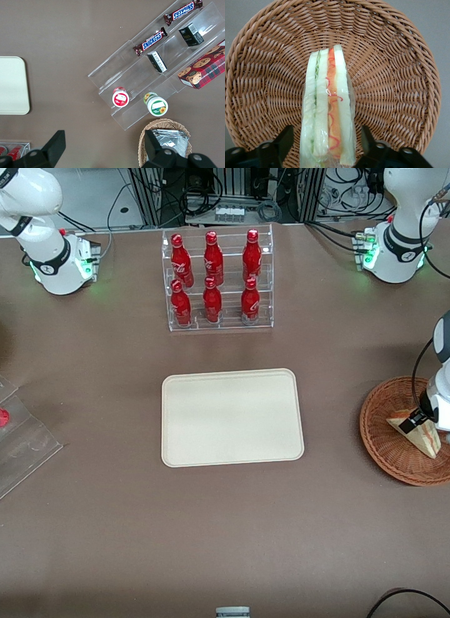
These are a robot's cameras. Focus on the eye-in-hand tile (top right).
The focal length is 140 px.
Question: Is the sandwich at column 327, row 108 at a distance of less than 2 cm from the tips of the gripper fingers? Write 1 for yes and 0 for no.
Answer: 0

